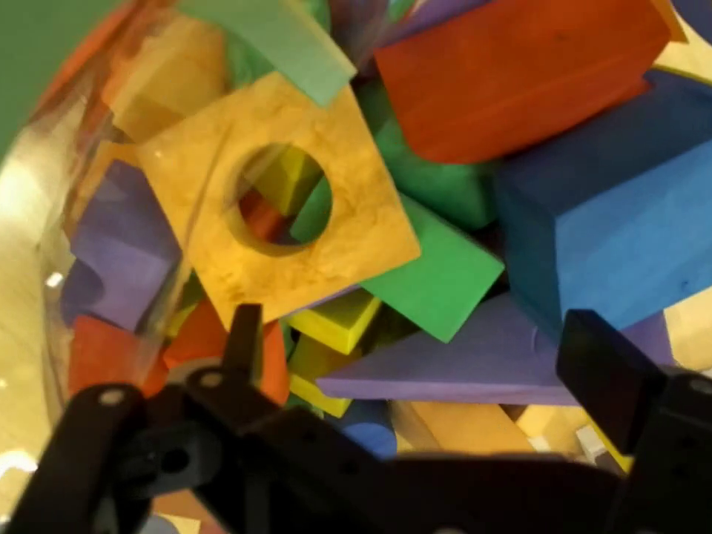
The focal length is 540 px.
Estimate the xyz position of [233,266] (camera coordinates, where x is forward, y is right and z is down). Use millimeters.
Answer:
(187, -43, 0)

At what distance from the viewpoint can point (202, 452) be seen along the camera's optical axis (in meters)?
0.110

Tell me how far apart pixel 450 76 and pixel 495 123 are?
0.069 feet

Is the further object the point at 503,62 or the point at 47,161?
the point at 47,161

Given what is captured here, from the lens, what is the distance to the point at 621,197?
0.602 ft

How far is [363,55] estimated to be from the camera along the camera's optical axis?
162 mm

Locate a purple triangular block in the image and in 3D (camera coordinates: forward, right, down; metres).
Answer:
[454,363], at (0.243, 0.043, 0.042)

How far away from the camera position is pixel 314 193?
8.16 inches

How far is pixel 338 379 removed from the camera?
246mm

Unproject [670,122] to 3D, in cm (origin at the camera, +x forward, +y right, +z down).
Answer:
(19.2, 10.6, -4.9)

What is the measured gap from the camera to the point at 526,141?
0.198 metres

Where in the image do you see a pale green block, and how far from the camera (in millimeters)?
(284,44), 126 millimeters

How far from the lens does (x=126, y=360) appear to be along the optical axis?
0.218 metres

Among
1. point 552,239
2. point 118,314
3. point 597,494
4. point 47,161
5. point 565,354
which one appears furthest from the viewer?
point 47,161

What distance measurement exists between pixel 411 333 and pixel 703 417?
15.9cm

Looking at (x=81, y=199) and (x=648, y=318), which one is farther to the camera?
(x=648, y=318)

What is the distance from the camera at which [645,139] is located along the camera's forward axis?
190 millimetres

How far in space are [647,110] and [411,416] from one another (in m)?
0.174

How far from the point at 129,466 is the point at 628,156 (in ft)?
0.578
